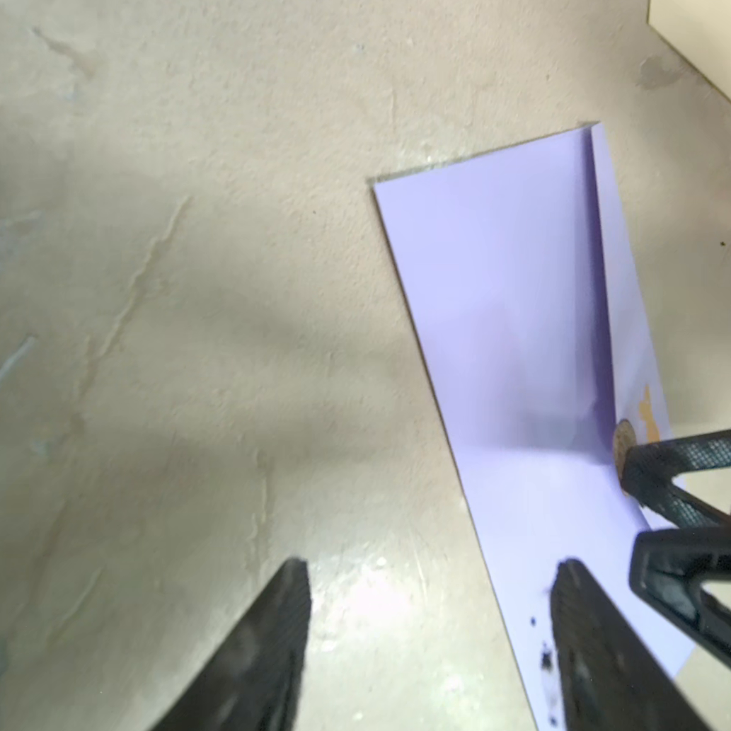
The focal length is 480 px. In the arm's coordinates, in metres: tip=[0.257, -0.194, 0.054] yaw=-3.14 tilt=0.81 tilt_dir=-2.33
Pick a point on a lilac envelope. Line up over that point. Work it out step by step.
Lilac envelope: at (509, 239)
Where the gripper would land: (355, 528)
Gap right in the picture ≈ 0.053 m
Gap up in the picture ≈ 0.079 m
Picture right, in the arm's axes = (cos(yaw), sin(yaw)) = (cos(-3.14), sin(-3.14)) = (-1.000, -0.002)
Picture up, in the arm's axes = (-sin(yaw), cos(yaw)) = (0.002, -1.000)
Move = gap right · picture right + gap up · picture up = 0.053 · (-1.000, -0.002) + 0.079 · (0.002, -1.000) = (-0.053, -0.079) m
Goal = tip + move = (0.257, -0.194) + (-0.053, -0.079) = (0.204, -0.273) m
Distance to move = √((-0.053)² + (-0.079)²) = 0.095 m
Lined up to begin with (within 0.02 m)? 0.095 ≥ 0.02, so no
